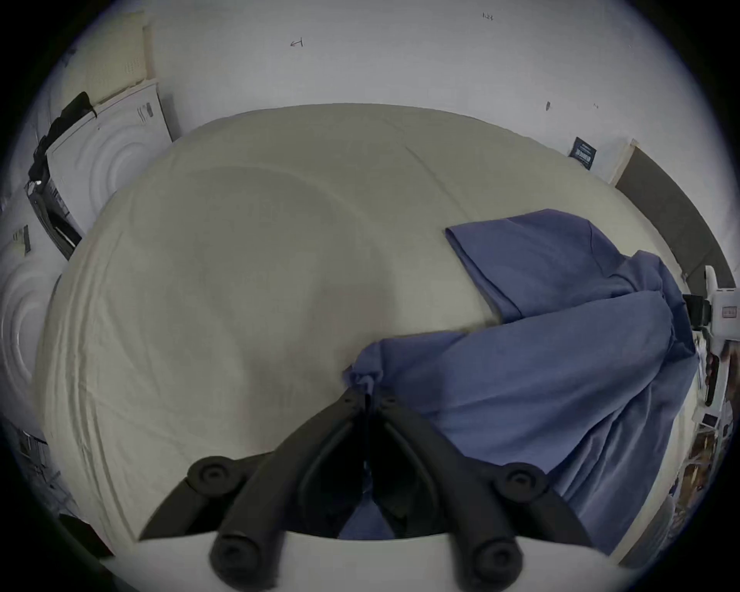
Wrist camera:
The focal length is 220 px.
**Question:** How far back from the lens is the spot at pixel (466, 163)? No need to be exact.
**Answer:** The depth is 25 cm.

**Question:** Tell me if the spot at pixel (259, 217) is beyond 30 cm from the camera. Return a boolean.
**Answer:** False

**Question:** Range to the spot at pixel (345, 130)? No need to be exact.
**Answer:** I'd estimate 30 cm.

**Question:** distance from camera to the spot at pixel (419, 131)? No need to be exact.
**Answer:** Roughly 32 cm from the viewpoint.

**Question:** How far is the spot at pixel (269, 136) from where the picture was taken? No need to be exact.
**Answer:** 30 cm, roughly.

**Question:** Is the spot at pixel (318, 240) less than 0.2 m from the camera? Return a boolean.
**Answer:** True

